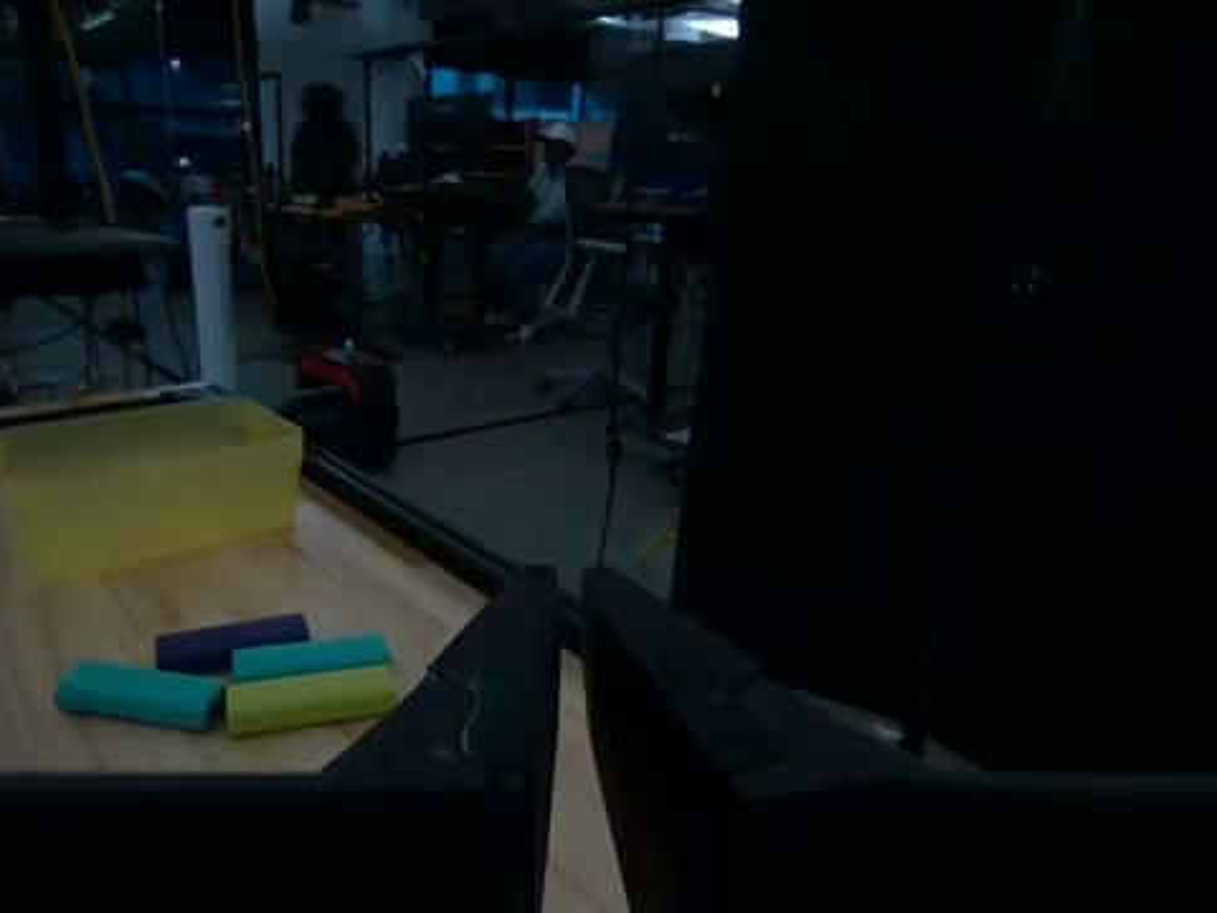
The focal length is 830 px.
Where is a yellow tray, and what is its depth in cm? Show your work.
Position in the image: (148, 483)
Edges: (6, 509), (297, 464)
Size in pixels = √((297 - 6)² + (509 - 464)²) = 294 px
Actual size ≈ 17.3 cm
Distance from the camera = focal length · actual size / size in pixels = 830 · 17.3 / 294 = 48.8 cm
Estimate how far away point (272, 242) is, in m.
4.447
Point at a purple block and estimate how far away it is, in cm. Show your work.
Position in the image: (193, 650)
Edges: (154, 659), (307, 634)
Size in pixels = √((307 - 154)² + (659 - 634)²) = 155 px
Actual size ≈ 7.4 cm
Distance from the camera = focal length · actual size / size in pixels = 830 · 7.4 / 155 = 39.6 cm
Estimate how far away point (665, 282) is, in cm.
326.8
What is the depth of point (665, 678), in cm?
7.4
